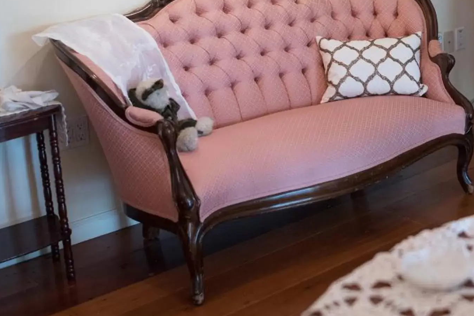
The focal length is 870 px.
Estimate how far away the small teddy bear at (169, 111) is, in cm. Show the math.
Endpoints: (133, 87), (195, 149)
True size ≈ 29.9 cm
Apparent size = sqrt((195 - 133)^2 + (149 - 87)^2) = 88 px
Distance = focal length * true size / apparent size = 870 * 29.9 / 88 = 295.6 cm
